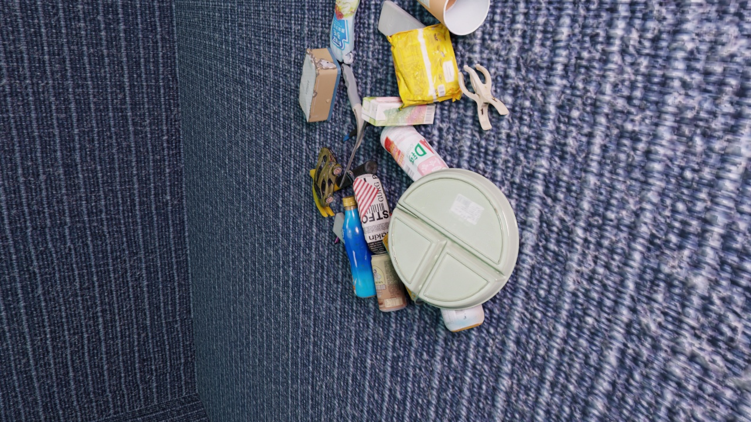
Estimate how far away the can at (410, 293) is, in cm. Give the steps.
Opposite edges: (384, 236), (419, 304)
True span ≈ 14.6 cm
Span in the image = √((419 - 384)² + (304 - 236)²) = 76 px
Focal length ≈ 540 px
Depth = focal length · true span / span in the image = 540 · 14.6 / 76 = 103.7 cm
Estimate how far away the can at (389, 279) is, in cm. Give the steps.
Opposite edges: (383, 253), (393, 311)
True span ≈ 11.9 cm
Span in the image = √((393 - 383)² + (311 - 253)²) = 59 px
Depth = focal length · true span / span in the image = 540 · 11.9 / 59 = 108.9 cm
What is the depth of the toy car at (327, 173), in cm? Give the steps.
Opposite edges: (333, 153), (320, 203)
True span ≈ 11.9 cm
Span in the image = √((333 - 320)² + (203 - 153)²) = 52 px
Depth = focal length · true span / span in the image = 540 · 11.9 / 52 = 123.6 cm
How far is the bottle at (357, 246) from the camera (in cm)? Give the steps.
Opposite edges: (346, 196), (367, 297)
True span ≈ 22.1 cm
Span in the image = √((367 - 346)² + (297 - 196)²) = 103 px
Depth = focal length · true span / span in the image = 540 · 22.1 / 103 = 115.9 cm
